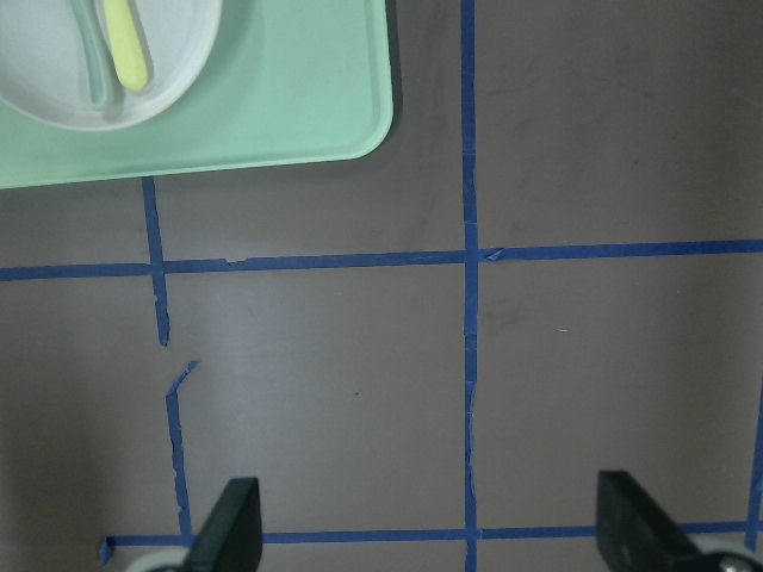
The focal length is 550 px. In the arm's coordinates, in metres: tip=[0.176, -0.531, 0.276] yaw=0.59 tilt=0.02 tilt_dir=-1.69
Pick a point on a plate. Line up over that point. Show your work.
Plate: at (43, 70)
Going straight down, the gripper lands at: (407, 317)
Offset right in the picture ≈ -0.262 m
Offset up in the picture ≈ 0.193 m
Picture right, in the arm's axes = (cos(yaw), sin(yaw)) = (cos(0.59), sin(0.59)) = (0.831, 0.556)
Picture up, in the arm's axes = (-sin(yaw), cos(yaw)) = (-0.556, 0.831)
Move = offset right * picture right + offset up * picture up = -0.262 * (0.831, 0.556) + 0.193 * (-0.556, 0.831) = (-0.325, 0.015) m
Target = tip + move = (0.176, -0.531) + (-0.325, 0.015) = (-0.149, -0.516) m
Length of the move = sqrt((-0.325)^2 + 0.015^2) = 0.325 m
Lined up before moving (within 0.02 m)? 0.325 >= 0.02, so no
